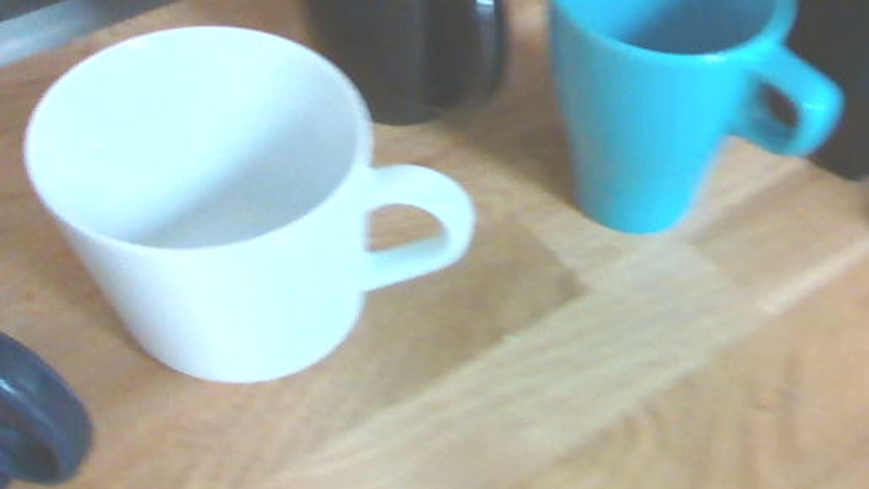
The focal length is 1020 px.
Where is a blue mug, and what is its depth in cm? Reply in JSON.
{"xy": [666, 61], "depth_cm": 32.8}
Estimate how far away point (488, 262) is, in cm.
40.0
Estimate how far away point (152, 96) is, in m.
0.35
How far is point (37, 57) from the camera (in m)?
0.44
